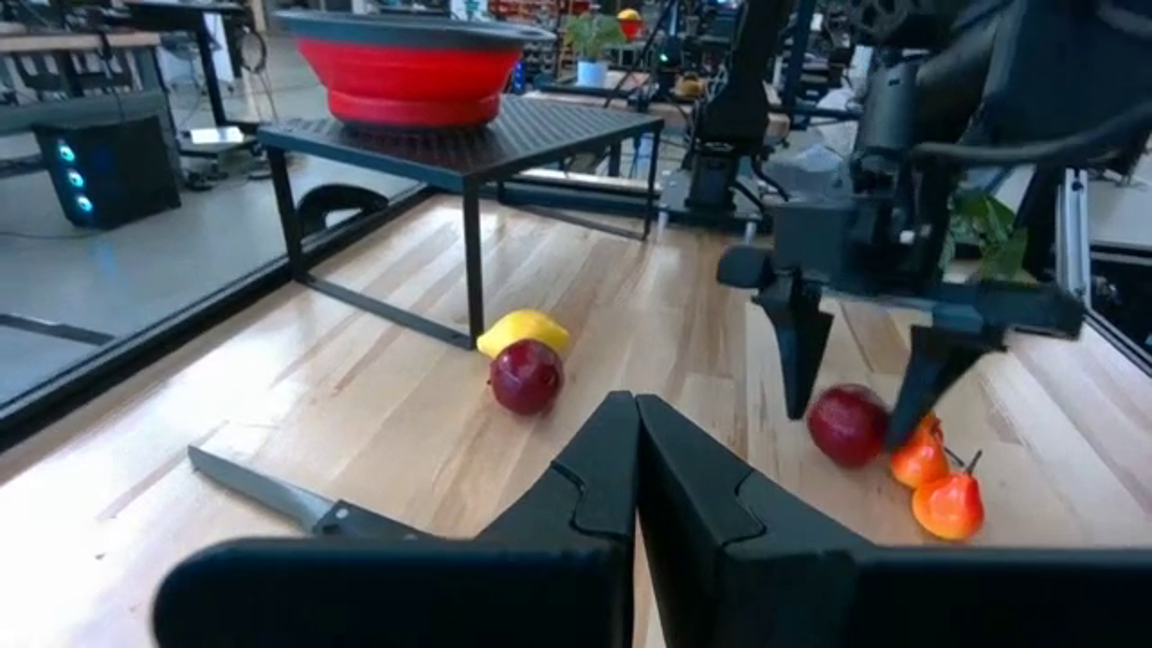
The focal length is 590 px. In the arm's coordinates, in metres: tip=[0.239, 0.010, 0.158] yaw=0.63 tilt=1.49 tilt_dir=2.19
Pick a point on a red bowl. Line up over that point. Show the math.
Red bowl: pixel (414, 71)
Spot straight below the gripper: below the picture
Error right in the picture ≈ -0.134 m
Error up in the picture ≈ 0.364 m
Picture right, in the arm's axes = (cos(yaw), sin(yaw)) = (cos(0.63), sin(0.63)) = (0.808, 0.589)
Picture up, in the arm's axes = (-sin(yaw), cos(yaw)) = (-0.589, 0.808)
Move = error right * picture right + error up * picture up = -0.134 * (0.808, 0.589) + 0.364 * (-0.589, 0.808) = (-0.323, 0.215) m
Target = tip + move = (0.239, 0.010) + (-0.323, 0.215) = (-0.084, 0.225) m
Distance to move = sqrt((-0.323)^2 + 0.215^2) = 0.388 m
Lined up already (within 0.02 m)? 0.388 >= 0.02, so no
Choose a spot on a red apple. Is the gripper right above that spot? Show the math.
Red apple: pixel (850, 413)
Spot straight below the gripper: below the picture
Error right in the picture ≈ 0.160 m
Error up in the picture ≈ 0.205 m
Picture right, in the arm's axes = (cos(yaw), sin(yaw)) = (cos(0.63), sin(0.63)) = (0.808, 0.589)
Picture up, in the arm's axes = (-sin(yaw), cos(yaw)) = (-0.589, 0.808)
Move = error right * picture right + error up * picture up = 0.160 * (0.808, 0.589) + 0.205 * (-0.589, 0.808) = (0.009, 0.260) m
Target = tip + move = (0.239, 0.010) + (0.009, 0.260) = (0.248, 0.270) m
Distance to move = sqrt(0.009^2 + 0.260^2) = 0.260 m
Lined up (within 0.02 m)? 0.260 >= 0.02, so no
